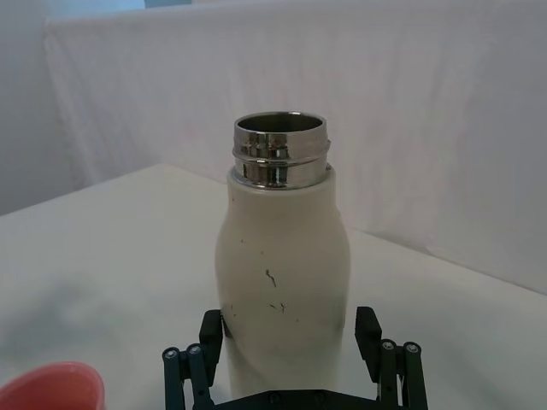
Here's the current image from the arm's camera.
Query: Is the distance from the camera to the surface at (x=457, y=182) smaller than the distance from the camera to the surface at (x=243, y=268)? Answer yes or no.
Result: No
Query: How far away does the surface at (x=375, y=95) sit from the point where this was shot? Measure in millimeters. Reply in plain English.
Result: Roughly 384 mm from the viewpoint.
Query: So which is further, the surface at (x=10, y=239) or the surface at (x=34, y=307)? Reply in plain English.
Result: Probably the surface at (x=10, y=239).
